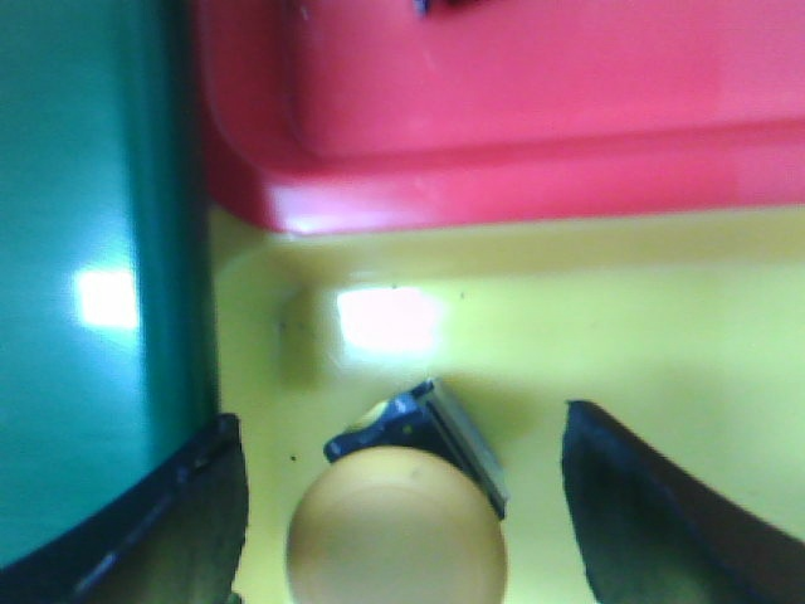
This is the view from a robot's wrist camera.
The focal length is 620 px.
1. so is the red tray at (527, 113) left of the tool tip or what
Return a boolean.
False
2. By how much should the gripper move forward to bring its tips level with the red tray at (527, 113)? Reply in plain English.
3.3 inches from the fingertips.
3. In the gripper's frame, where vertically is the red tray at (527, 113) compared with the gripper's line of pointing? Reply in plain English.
2.2 inches up.
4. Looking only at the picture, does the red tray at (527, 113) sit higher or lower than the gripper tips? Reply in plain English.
The red tray at (527, 113) is higher in the picture.
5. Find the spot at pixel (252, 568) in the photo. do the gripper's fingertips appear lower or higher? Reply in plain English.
The gripper's fingertips are higher in the photo.
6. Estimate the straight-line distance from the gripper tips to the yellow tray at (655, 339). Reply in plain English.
I estimate 3.6 inches.
